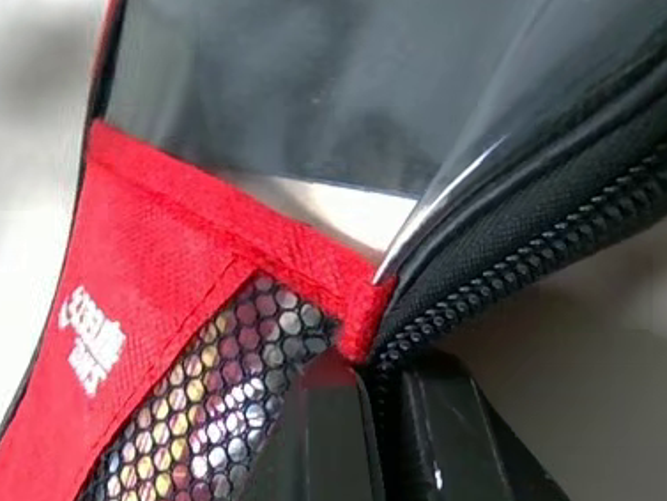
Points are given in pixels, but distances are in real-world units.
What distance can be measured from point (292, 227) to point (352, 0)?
43 millimetres

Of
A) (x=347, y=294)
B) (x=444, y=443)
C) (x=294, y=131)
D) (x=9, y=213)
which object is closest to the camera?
(x=444, y=443)

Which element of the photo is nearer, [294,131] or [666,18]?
[666,18]

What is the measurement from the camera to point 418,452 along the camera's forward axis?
0.07 m

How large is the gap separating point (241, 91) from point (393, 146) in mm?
43

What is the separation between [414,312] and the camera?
81 mm

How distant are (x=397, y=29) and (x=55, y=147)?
0.532 feet

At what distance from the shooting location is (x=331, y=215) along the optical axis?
119 mm

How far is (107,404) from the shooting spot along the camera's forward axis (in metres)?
0.13

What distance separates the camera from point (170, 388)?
0.12 metres

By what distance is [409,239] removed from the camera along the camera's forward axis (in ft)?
0.27

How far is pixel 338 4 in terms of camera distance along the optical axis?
0.406 ft

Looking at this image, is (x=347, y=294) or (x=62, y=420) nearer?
(x=347, y=294)

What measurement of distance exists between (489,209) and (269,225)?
0.145 feet

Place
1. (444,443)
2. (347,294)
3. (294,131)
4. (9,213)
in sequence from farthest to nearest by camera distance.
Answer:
(9,213)
(294,131)
(347,294)
(444,443)

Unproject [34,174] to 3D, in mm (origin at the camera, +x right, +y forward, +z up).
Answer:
(-105, 242, 27)

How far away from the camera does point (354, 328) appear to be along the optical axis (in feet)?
0.28

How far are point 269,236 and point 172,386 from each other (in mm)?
33

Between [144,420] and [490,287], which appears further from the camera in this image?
[144,420]

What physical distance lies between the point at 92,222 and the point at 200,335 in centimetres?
5.3

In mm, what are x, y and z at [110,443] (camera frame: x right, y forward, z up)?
(-42, 128, -37)

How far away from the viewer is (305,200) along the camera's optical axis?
0.403 feet

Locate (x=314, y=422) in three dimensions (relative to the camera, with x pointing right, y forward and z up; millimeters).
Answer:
(-2, 70, -18)
